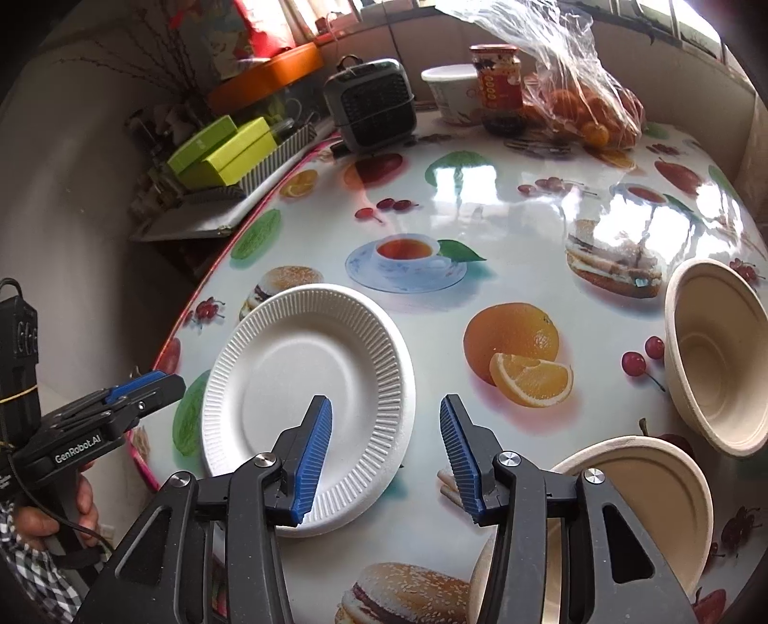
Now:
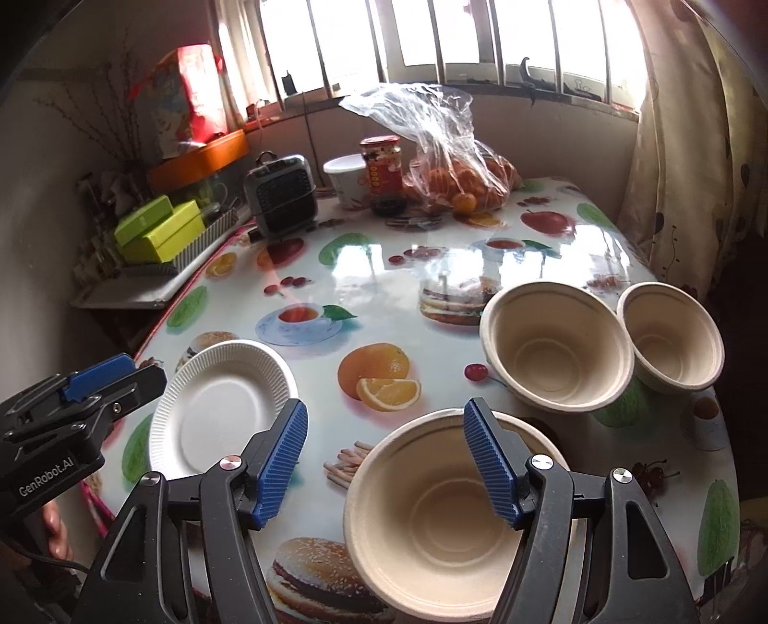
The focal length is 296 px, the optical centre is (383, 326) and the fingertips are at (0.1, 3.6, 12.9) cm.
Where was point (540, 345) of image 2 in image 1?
[697, 342]
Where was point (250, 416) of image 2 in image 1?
[338, 390]
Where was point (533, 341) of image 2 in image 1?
[691, 334]
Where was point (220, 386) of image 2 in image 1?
[294, 347]
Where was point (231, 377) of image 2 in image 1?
[311, 335]
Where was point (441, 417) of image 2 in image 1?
[620, 448]
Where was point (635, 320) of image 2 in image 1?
out of view
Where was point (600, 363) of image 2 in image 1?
[749, 380]
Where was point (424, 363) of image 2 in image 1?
[575, 340]
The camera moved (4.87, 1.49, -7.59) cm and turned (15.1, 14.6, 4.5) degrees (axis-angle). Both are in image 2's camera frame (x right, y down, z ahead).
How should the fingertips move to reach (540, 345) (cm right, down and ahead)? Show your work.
Match in image 1: (697, 342)
Lens distortion: too large to triangulate
Depth ≈ 24.3 cm
Right of the camera ≈ 14.4 cm
Down from the camera ≈ 1.8 cm
From the fingertips = (right, down, depth) - fingertips = (14.4, 1.8, 24.3) - (0.1, 3.6, 12.9) = (14.3, -1.8, 11.4) cm
Between the fingers? no
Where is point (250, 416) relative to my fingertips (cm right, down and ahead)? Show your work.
Match in image 1: (338, 390)
Lens distortion: too large to triangulate
Depth ≈ 22.8 cm
Right of the camera ≈ -11.4 cm
Down from the camera ≈ 7.7 cm
From the fingertips = (right, down, depth) - fingertips = (-11.4, 7.7, 22.8) - (0.1, 3.6, 12.9) = (-11.5, 4.1, 9.9) cm
Between the fingers? no
